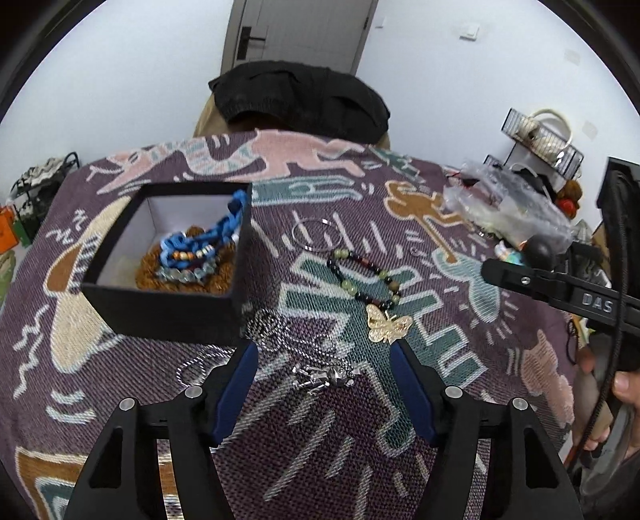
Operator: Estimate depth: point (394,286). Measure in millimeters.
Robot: 220 mm
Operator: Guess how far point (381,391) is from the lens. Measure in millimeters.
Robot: 157 mm
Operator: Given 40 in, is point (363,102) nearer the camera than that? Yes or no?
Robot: Yes
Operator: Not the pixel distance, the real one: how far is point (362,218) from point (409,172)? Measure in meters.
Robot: 0.236 m
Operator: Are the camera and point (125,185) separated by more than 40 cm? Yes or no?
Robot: No
